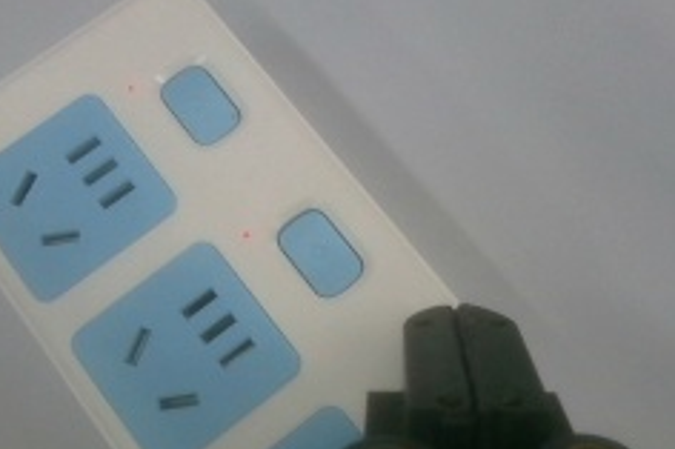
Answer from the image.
Tell me how long the small blue button near (313,244) is, end to end. A rough figure will do. Along its longest axis, the small blue button near (313,244) measures 0.02 m.
How much jaw opening does the small blue button near (313,244) require? A rough figure will do. Measured across, the small blue button near (313,244) comes to 0.01 m.
How far away does the small blue button near (313,244) sit from the point where this was shot? A rough figure will do. The image puts the small blue button near (313,244) at a depth of 0.13 m.
Work out how far the power strip near (213,278) is from the camera's viewpoint. A rough figure will do. Along the camera's viewing axis, the power strip near (213,278) is 0.12 m out.
